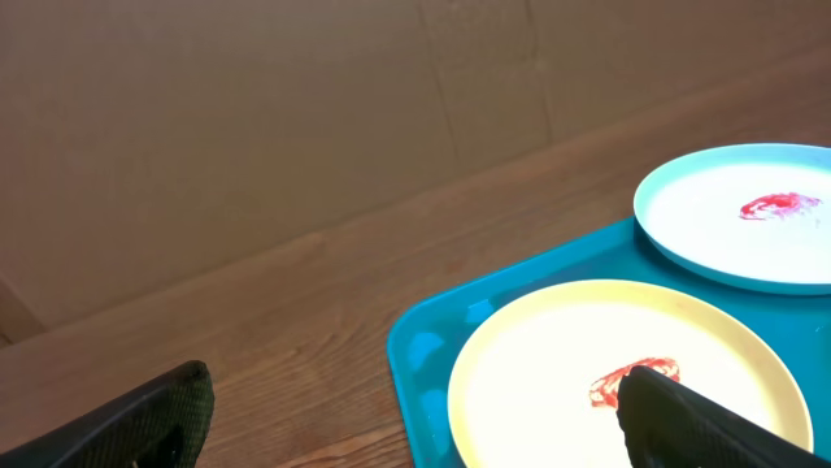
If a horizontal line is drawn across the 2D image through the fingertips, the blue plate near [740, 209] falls above it.
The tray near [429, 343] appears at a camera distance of 0.348 meters.
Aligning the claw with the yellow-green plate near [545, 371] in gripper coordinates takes 0.088 meters to the right and 0.137 meters down.
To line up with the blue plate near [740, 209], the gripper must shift right.
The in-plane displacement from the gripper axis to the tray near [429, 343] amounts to 0.009 meters to the right and 0.161 meters down.
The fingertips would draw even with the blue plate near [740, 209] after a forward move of 0.258 meters.
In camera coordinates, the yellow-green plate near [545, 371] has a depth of 0.286 meters.
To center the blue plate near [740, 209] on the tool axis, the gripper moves 0.274 meters to the right and 0.065 meters down.
